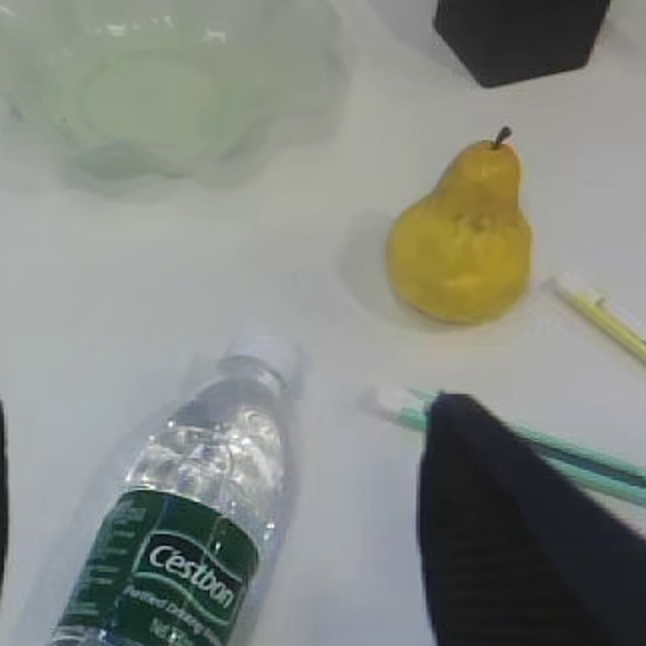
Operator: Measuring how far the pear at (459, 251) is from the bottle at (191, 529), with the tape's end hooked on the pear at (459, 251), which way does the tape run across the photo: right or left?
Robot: left
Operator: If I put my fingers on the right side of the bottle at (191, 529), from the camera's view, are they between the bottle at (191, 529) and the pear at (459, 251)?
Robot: yes
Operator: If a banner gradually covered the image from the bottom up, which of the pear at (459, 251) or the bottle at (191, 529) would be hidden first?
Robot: the bottle
